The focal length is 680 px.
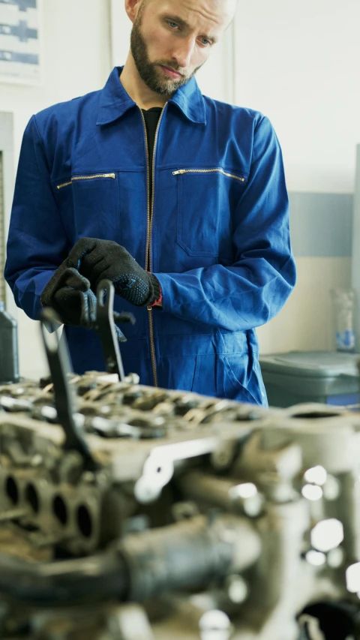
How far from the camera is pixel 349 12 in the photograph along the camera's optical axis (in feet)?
11.1

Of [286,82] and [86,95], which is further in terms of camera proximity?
[286,82]

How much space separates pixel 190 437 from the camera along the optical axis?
59 cm

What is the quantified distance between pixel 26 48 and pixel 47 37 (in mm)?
106

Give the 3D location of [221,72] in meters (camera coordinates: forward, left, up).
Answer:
(3.06, -0.19, 1.11)

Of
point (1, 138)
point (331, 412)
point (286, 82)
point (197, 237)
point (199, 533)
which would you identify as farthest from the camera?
point (286, 82)

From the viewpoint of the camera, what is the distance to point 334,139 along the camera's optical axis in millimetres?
3398

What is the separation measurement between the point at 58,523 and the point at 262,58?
2.94m

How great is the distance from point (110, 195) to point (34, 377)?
4.01ft

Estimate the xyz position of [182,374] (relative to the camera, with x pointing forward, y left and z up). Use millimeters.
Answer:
(1527, -6, -122)

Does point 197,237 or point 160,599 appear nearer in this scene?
point 160,599

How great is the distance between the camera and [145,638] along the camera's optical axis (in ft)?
1.55

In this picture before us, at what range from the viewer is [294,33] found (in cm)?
324

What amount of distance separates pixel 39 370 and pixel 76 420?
216cm

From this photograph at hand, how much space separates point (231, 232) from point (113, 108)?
0.40m

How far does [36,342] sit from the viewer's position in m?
2.66

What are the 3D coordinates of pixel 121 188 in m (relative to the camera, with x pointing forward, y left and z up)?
(1.55, 0.13, 0.30)

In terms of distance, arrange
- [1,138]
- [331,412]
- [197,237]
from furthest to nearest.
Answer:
[1,138], [197,237], [331,412]

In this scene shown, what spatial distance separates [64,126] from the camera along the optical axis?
1622mm

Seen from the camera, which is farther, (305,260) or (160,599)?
(305,260)

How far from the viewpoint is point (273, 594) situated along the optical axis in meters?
0.55

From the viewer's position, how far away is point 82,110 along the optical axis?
1.66 m

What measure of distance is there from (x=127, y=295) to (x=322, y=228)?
2.29m
